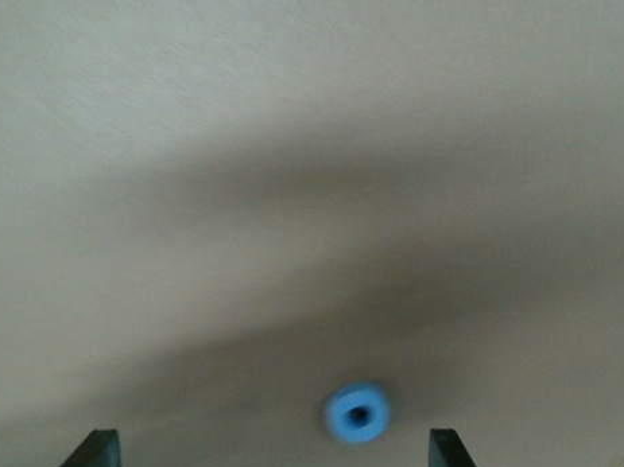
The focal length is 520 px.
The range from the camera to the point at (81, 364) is 8.2 inches.
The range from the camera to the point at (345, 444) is 9.0 inches.
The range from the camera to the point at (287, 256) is 8.1 inches.
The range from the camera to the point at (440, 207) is 8.2 inches.
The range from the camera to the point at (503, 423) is 9.2 inches.
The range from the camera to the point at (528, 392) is 9.1 inches.
